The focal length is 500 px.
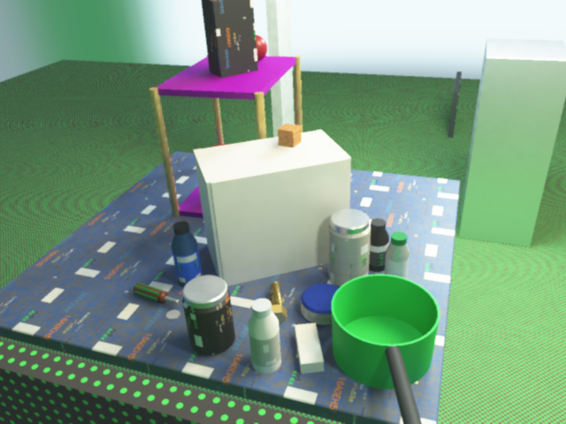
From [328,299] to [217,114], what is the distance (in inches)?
29.24

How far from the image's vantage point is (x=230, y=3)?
1.10 m

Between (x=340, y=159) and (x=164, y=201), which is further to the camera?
(x=164, y=201)

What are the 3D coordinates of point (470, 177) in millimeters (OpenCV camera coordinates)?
(879, -163, 2345)

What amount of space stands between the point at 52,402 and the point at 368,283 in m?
0.64

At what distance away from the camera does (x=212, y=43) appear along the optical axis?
3.759ft

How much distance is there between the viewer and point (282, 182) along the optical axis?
0.94 meters

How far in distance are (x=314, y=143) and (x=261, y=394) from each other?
0.50 metres

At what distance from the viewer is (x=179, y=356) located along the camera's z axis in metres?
0.86

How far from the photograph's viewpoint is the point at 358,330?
34.93 inches

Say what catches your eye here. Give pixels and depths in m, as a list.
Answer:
- block [309, 348]: 0.831 m
- can [318, 303]: 0.909 m
- bottle [185, 253]: 0.978 m

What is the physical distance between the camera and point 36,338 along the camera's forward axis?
0.93 metres

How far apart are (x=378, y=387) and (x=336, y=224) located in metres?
0.30

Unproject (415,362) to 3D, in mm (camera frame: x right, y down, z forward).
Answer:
(200, 228, 760)

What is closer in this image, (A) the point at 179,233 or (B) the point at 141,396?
(B) the point at 141,396

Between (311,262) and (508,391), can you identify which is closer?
(311,262)

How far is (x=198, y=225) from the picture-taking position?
48.41 inches

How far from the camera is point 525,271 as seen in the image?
89.14 inches
